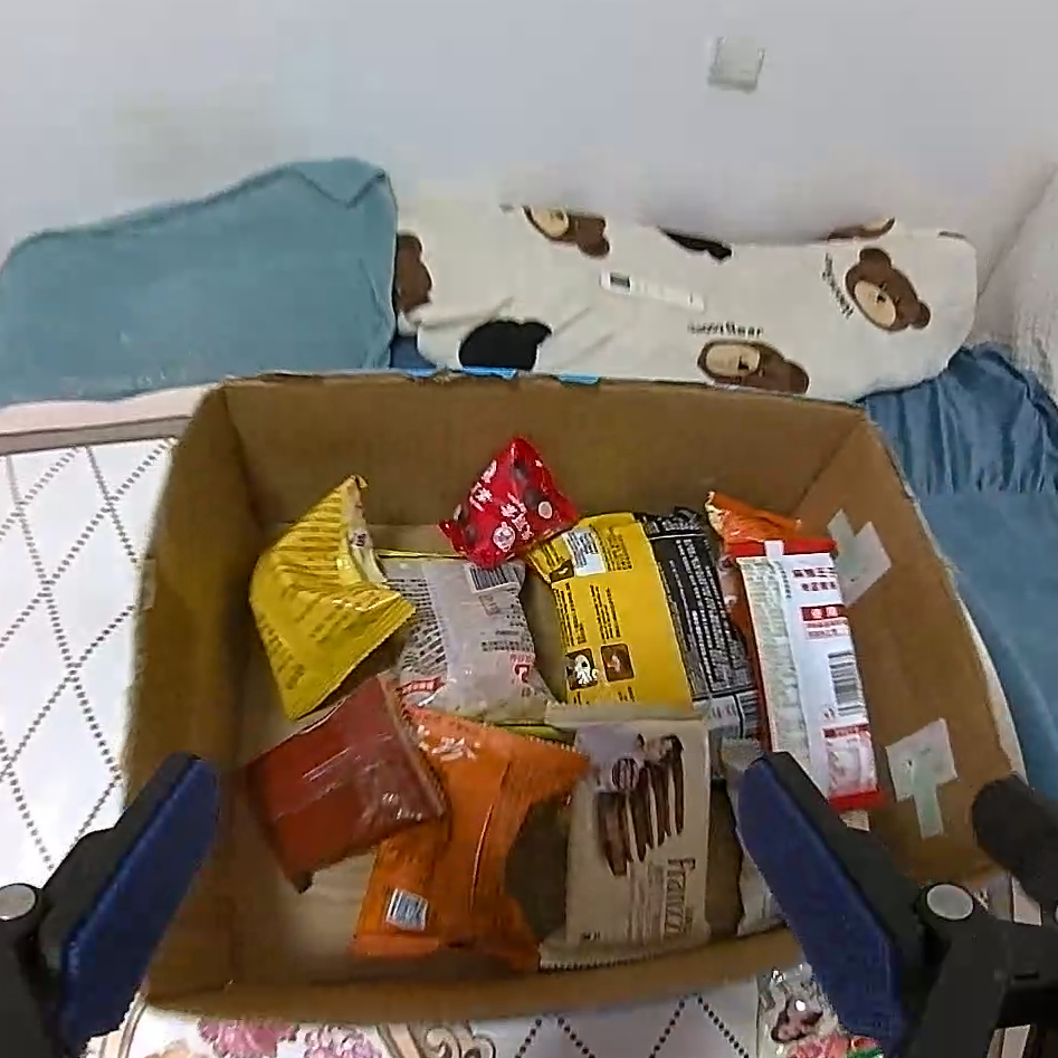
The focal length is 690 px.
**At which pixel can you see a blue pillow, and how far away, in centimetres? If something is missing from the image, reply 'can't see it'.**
(x=193, y=286), 90.9 centimeters

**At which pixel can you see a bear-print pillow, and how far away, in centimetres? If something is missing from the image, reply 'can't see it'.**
(x=696, y=308), 95.9 centimeters

